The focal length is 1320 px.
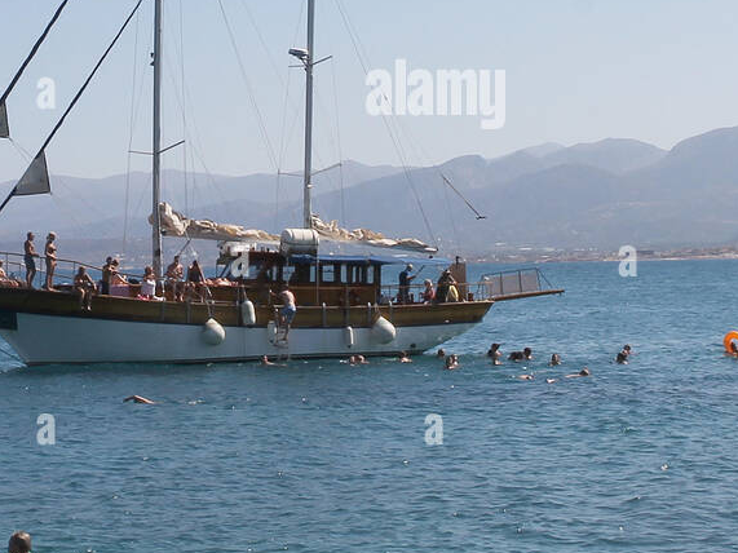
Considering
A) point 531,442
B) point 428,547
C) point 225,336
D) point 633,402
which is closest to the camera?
point 428,547

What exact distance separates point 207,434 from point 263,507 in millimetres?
9811

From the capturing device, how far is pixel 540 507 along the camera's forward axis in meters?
24.8

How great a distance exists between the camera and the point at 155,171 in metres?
50.3

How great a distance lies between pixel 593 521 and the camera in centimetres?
2340

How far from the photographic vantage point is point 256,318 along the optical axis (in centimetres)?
4984

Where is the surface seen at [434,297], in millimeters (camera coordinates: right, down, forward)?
(2746, 866, 55118)

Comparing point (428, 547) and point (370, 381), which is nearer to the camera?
point (428, 547)

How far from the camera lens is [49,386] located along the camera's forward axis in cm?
4521

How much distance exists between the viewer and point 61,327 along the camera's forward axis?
4730cm

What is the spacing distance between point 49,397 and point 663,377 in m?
22.5

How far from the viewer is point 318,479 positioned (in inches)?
1118

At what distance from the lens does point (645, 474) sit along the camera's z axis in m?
28.1

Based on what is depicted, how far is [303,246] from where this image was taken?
50387 millimetres

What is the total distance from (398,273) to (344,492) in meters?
35.8

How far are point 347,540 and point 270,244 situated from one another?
29.5 metres

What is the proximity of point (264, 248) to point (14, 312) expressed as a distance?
942 cm

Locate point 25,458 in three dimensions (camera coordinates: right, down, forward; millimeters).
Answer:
(-7897, 4139, 31480)

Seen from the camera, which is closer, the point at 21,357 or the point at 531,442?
the point at 531,442

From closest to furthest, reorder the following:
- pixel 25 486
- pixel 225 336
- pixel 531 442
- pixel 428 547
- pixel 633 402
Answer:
pixel 428 547 < pixel 25 486 < pixel 531 442 < pixel 633 402 < pixel 225 336

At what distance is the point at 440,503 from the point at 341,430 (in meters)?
10.6

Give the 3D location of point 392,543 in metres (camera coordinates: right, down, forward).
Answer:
(0.39, 4.32, 22.06)

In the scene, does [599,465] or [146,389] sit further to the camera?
[146,389]
